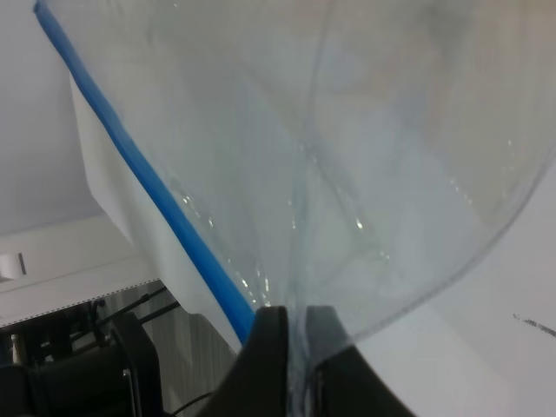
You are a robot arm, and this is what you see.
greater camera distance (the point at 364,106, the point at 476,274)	The point at 364,106.
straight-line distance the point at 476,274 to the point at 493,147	0.05 m.
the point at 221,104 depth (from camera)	0.39 m.
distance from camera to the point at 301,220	0.33 m.
